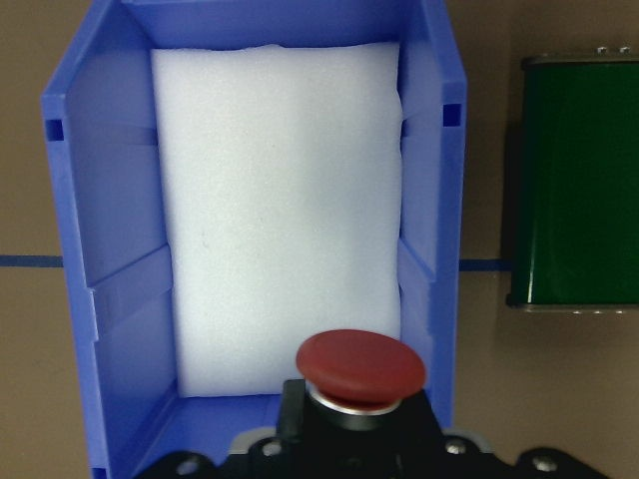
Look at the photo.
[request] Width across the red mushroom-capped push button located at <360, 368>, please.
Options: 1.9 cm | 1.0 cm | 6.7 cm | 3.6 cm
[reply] 3.6 cm
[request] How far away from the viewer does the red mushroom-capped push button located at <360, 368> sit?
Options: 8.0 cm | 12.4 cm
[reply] 12.4 cm
